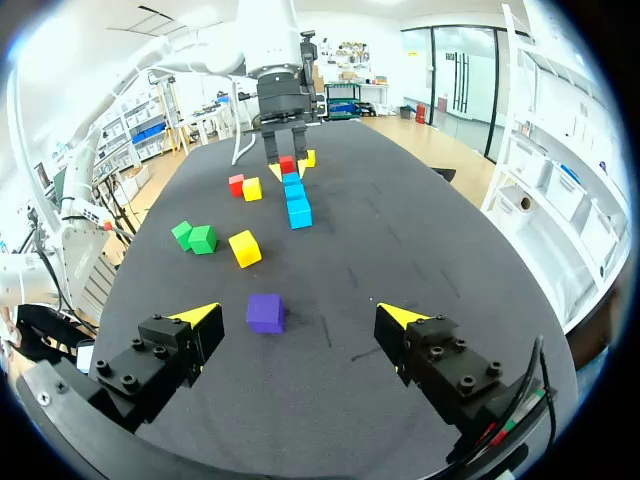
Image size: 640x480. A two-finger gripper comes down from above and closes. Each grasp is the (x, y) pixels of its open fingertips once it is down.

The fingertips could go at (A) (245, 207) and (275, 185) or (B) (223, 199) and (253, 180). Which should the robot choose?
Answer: B

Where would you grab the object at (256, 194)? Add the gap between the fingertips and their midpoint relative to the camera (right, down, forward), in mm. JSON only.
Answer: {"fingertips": [[235, 203], [264, 182]], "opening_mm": 79, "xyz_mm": [-103, -75, 382]}

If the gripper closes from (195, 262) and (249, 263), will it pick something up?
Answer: No

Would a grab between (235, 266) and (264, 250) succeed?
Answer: Yes

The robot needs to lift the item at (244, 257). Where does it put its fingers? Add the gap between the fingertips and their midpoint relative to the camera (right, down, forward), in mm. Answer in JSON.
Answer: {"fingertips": [[229, 262], [264, 245]], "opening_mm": 51, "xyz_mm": [-76, 28, 267]}

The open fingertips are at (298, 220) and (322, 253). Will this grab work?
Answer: No

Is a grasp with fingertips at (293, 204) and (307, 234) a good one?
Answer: Yes

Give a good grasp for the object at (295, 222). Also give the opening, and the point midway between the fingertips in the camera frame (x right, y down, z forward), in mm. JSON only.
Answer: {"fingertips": [[282, 221], [316, 214]], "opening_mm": 51, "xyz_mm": [-9, -21, 312]}

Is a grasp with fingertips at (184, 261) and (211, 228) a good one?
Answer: Yes

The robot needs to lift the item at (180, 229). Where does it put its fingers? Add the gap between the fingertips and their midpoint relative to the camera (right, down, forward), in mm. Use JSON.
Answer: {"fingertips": [[175, 253], [221, 229]], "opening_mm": 83, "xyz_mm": [-165, 14, 294]}

